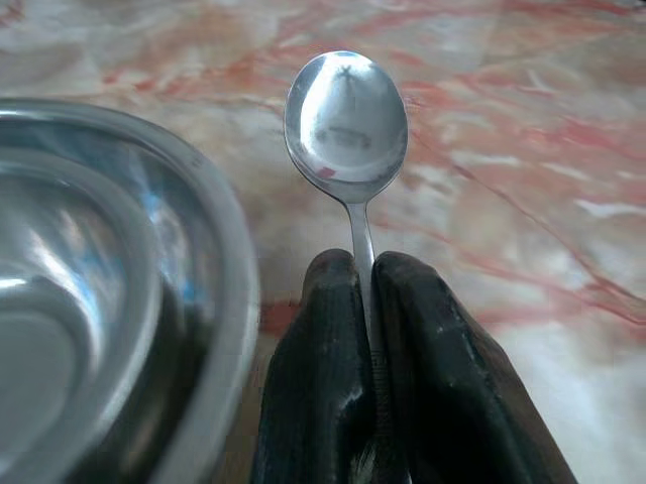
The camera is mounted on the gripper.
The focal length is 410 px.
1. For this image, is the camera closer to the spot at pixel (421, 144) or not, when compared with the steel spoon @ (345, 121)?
no
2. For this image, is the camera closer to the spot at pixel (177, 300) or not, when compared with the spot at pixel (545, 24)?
yes
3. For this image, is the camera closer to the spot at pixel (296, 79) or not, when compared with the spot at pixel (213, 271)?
no
